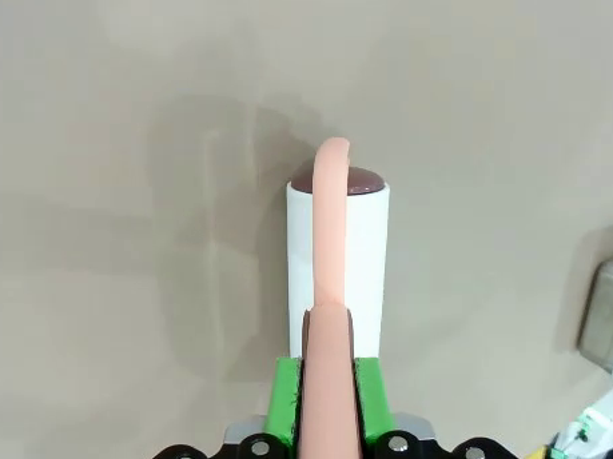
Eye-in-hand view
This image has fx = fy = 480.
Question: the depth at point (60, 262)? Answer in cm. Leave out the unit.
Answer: 18

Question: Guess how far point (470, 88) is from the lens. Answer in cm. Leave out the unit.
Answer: 27

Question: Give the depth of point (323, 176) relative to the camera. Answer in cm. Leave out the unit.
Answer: 16

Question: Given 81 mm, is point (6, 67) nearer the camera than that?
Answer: No

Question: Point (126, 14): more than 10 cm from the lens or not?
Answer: Yes

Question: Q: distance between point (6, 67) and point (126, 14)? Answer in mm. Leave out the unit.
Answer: 50

